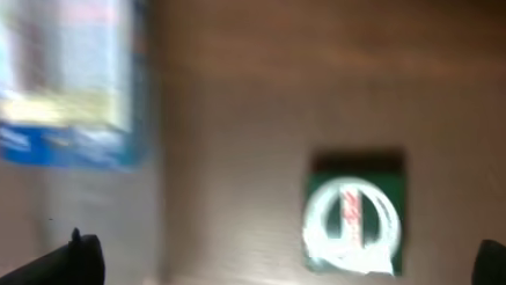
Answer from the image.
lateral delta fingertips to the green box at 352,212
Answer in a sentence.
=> To line the gripper up with the green box at 352,212, it needs to move 4.0 cm right.
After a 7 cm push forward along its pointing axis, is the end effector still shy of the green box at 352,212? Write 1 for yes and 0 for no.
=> 1
